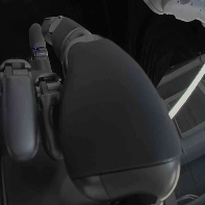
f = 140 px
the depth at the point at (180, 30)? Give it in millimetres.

1361 millimetres

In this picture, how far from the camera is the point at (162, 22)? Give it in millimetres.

1228 millimetres

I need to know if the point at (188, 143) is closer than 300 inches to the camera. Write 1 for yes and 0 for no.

1

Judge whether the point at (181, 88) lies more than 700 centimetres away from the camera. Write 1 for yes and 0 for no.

0

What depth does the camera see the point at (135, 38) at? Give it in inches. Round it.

45 inches

